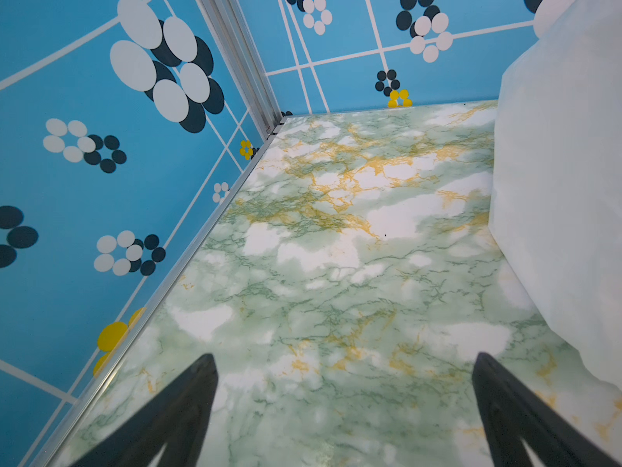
* **depth to the point at <148, 323> (mm):** 271
* **the point at <109, 143> distance to camera (mm):** 296
* **Euclidean distance the point at <612, 416> to the point at <425, 75> (mm):** 379
* **est. distance the point at <109, 143> to the point at <278, 54> (mm):** 263
* **the point at <425, 75> depth value (mm):** 349
